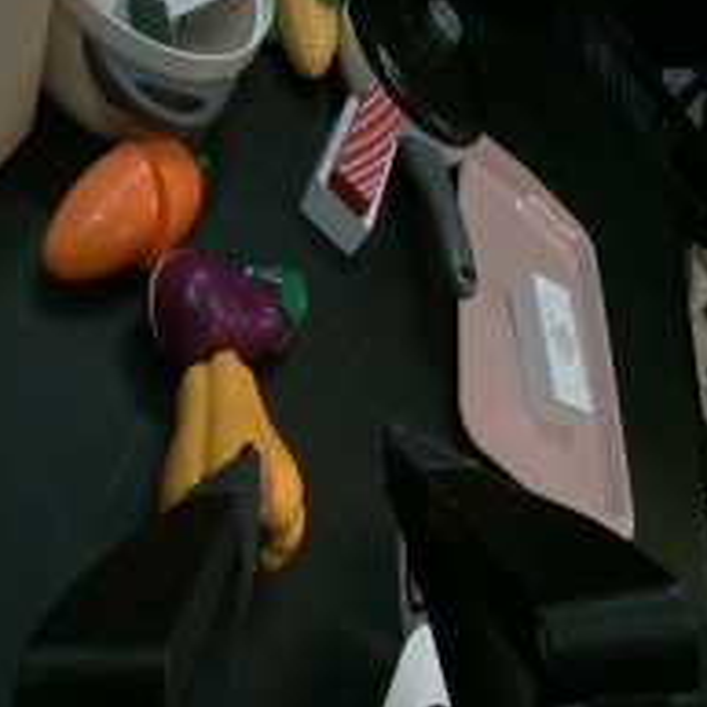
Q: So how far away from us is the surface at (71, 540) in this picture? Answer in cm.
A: 19.0 cm
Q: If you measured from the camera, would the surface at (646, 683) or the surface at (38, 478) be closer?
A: the surface at (646, 683)
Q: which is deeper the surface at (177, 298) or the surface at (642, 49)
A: the surface at (642, 49)
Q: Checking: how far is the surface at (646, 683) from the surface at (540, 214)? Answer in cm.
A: 41.4 cm
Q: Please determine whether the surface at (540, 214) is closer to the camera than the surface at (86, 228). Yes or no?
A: no
